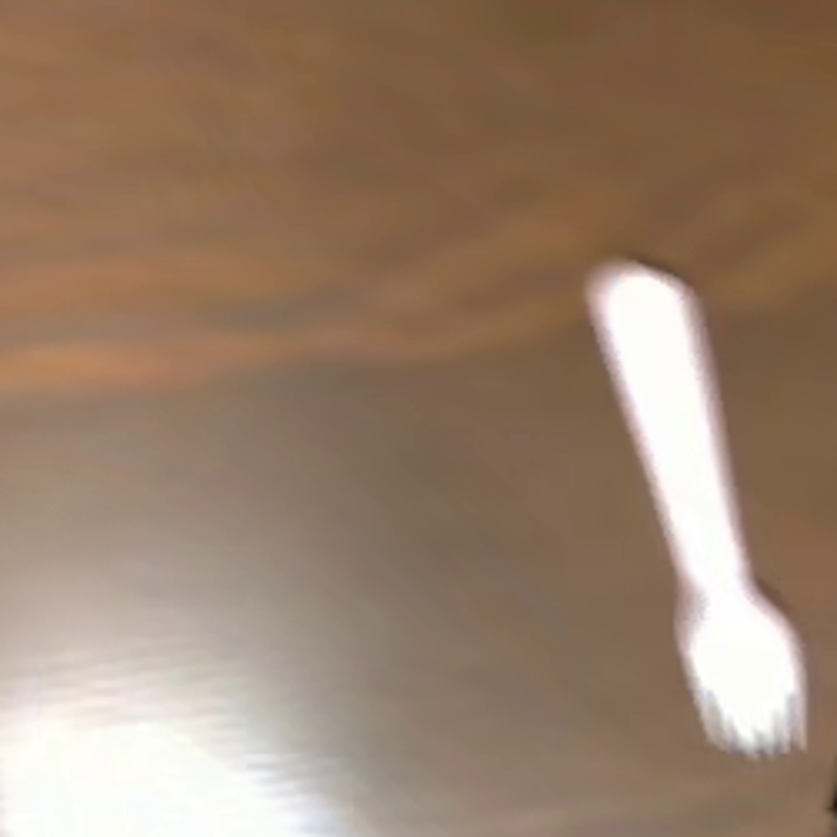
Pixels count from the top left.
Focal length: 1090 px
The longest visible dimension of the white utensil handle seen at (655, 338) is 10.9 cm.
The real width of the white utensil handle seen at (655, 338) is roughly 2.9 cm.
distance from the white utensil handle seen at (655, 338) to the white plastic fork seen at (741, 658) is roughly 10.7 cm
The depth of the white utensil handle seen at (655, 338) is 34.5 cm.
